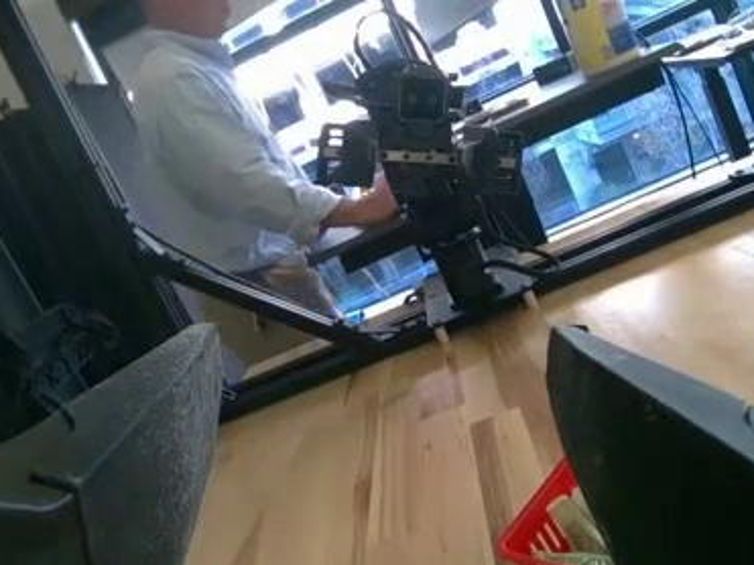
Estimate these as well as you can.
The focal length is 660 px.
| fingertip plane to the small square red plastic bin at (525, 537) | 153 mm |
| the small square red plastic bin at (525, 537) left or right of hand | Right |
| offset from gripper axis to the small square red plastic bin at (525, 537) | Right: 84 mm and down: 194 mm |
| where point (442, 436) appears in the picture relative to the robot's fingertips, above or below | Below |
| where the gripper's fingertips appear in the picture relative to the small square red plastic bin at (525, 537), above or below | Above |
